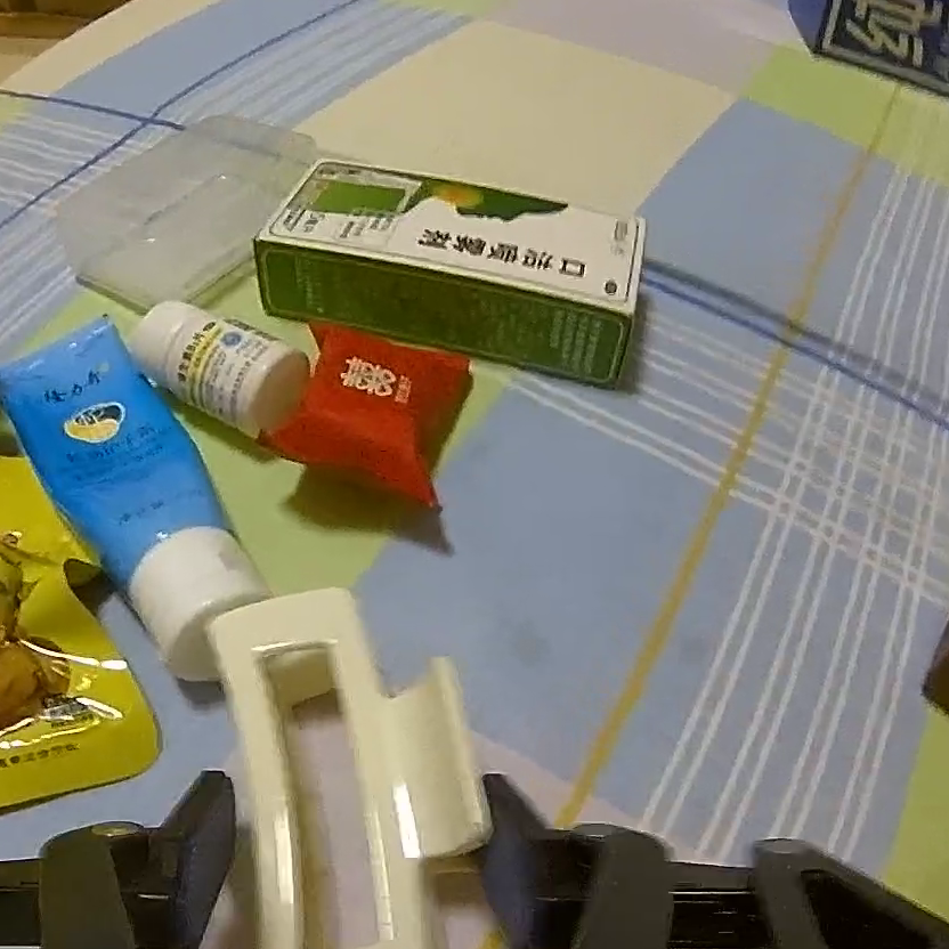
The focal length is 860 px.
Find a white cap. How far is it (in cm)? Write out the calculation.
Location: (197, 574)
Edge pixels: (150, 633), (255, 568)
Size in pixels = √((255 - 150)² + (633 - 568)²) = 123 px
True size ≈ 2.6 cm
Depth = focal length · true size / size in pixels = 860 · 2.6 / 123 = 18.2 cm
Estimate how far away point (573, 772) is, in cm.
17.8
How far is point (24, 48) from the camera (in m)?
0.995
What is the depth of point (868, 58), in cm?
35.3
